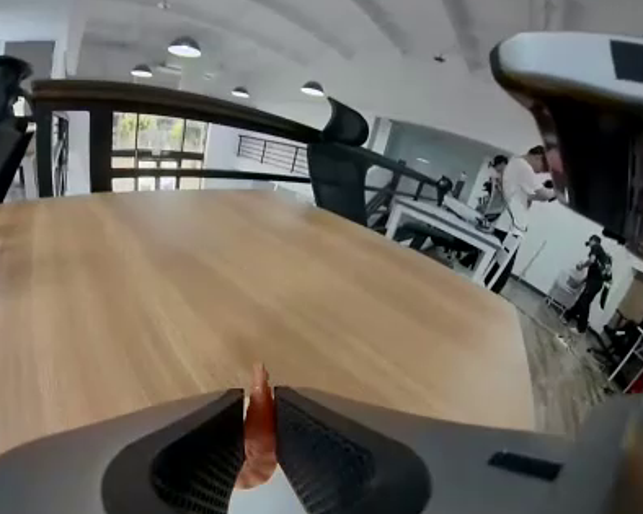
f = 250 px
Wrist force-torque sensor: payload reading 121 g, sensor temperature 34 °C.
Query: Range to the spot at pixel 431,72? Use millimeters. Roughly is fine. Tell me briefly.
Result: 4842 mm from the camera.
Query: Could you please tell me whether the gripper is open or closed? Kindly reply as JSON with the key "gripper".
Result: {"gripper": "closed"}
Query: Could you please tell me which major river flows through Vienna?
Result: The Danube
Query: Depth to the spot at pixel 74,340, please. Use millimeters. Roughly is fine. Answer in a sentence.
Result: The camera is 126 mm from the spot at pixel 74,340.
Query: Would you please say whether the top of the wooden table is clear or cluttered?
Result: Clear
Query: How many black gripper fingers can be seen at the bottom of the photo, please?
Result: Two fingers
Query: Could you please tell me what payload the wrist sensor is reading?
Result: The wrist sensor is reading a payload of 121 g.
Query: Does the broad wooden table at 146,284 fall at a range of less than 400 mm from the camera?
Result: yes
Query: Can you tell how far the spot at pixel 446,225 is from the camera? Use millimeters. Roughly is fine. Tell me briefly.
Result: 1705 mm.
